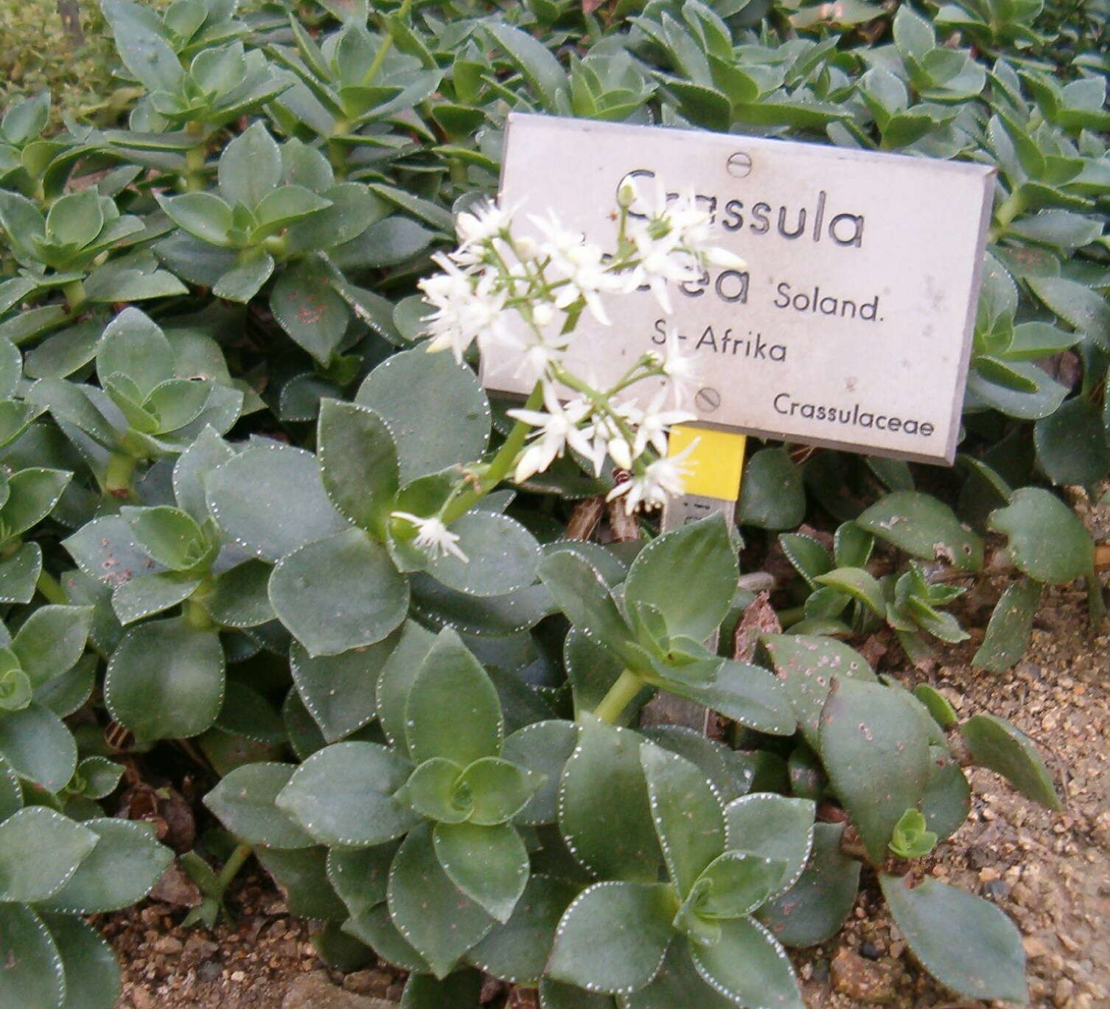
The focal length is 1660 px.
<question>How far back from the lens is the leaf with white edge at 873,758 in inches?</question>
<answer>14.7 inches</answer>
<question>What is the true 3D distance from the leaf with white edge at 873,758 to the green flower stem at 494,466 in inches?</question>
<answer>4.4 inches</answer>
<question>Guess how far the spot at pixel 654,643 is from the lens. [inches]</question>
<answer>13.9 inches</answer>
<question>please estimate depth for the spot at pixel 576,173
[inches]</question>
<answer>16.4 inches</answer>
<question>How far is the yellow plastic tag from me, looking through this camera in inches?</question>
<answer>16.5 inches</answer>
<question>ok so the plant label sign and the green flower stem at 494,466, which one is further away from the camera in this shot</question>
<answer>The plant label sign</answer>
<question>What's the distance to the white flower cluster from the camera position in inches?</question>
<answer>12.4 inches</answer>
